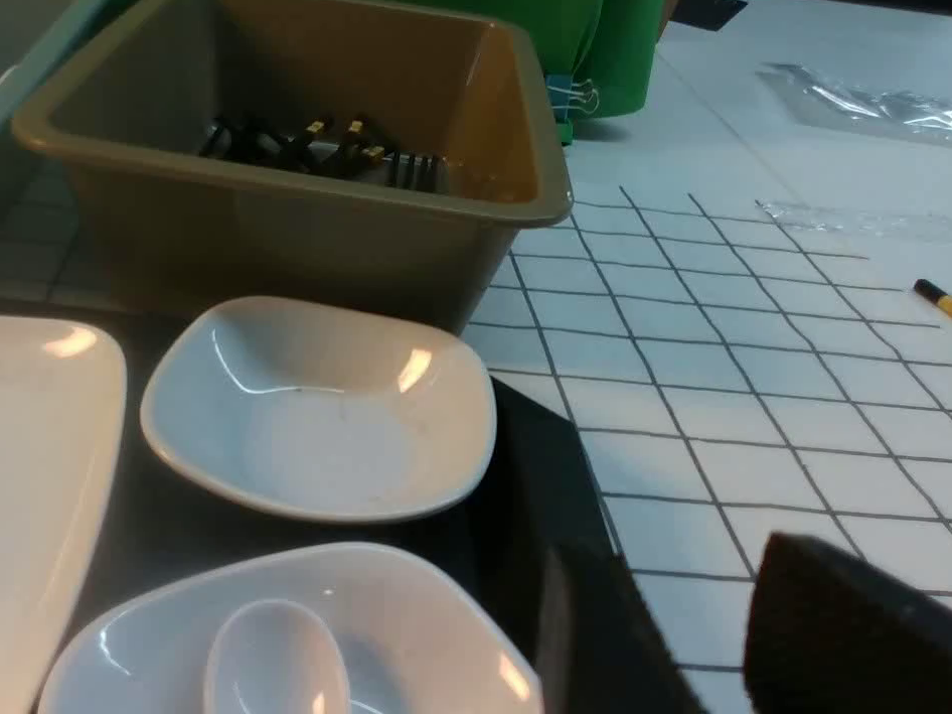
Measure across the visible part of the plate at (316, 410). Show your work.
Physical size ≈ 12.5 cm
Edges: (150, 381), (493, 446)
Apparent size = √((493 - 150)² + (446 - 381)²) = 349 px
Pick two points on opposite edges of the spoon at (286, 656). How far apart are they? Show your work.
Physical size ≈ 3.7 cm
Edges: (208, 656), (340, 656)
Apparent size = 340 - 208 = 132 px
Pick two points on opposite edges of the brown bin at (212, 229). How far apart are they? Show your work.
Physical size ≈ 22.2 cm
Edges: (20, 139), (565, 171)
Apparent size = √((565 - 20)² + (171 - 139)²) = 546 px
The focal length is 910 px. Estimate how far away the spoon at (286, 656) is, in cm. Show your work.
Depth = focal length · physical size / apparent size = 910 · 3.7 / 132 = 25.5 cm
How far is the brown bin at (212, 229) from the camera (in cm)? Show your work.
Depth = focal length · physical size / apparent size = 910 · 22.2 / 546 = 37.0 cm
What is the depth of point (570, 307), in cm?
47.5
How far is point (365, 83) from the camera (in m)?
0.59
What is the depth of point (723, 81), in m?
0.86
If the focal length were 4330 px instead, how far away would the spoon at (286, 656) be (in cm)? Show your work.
Depth = focal length · physical size / apparent size = 4330 · 3.7 / 132 = 121.4 cm
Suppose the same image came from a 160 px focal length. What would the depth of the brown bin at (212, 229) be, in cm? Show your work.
Depth = focal length · physical size / apparent size = 160 · 22.2 / 546 = 6.5 cm
